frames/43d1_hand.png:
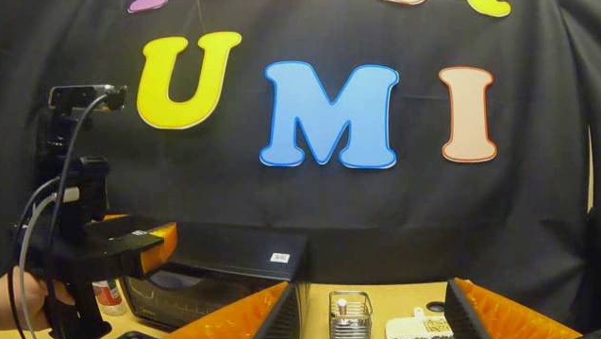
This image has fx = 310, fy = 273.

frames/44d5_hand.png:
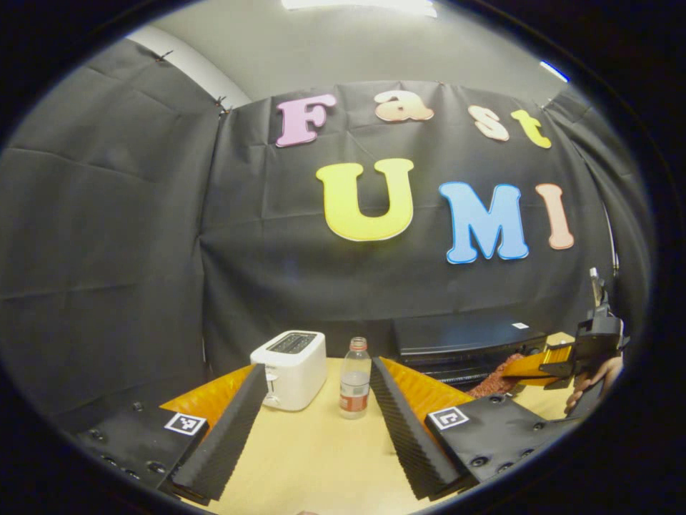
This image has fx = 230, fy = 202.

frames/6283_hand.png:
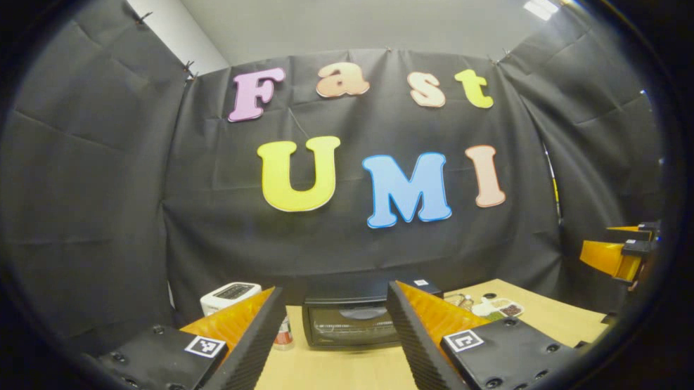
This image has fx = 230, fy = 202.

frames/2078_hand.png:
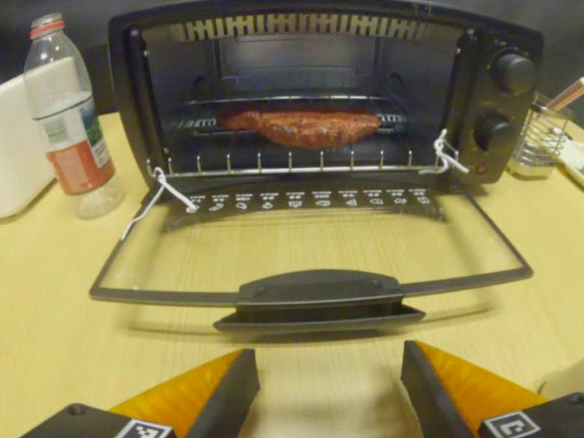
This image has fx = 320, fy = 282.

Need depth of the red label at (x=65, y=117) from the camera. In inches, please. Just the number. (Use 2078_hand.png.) 8.8
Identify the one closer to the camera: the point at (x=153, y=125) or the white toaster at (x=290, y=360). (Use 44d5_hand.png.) white toaster at (x=290, y=360)
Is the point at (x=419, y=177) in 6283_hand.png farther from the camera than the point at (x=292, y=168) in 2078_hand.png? yes
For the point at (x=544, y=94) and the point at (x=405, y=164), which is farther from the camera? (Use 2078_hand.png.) point at (x=544, y=94)
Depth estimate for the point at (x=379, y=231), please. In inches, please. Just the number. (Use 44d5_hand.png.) 30.2
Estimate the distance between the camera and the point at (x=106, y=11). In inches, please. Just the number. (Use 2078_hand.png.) 15.4
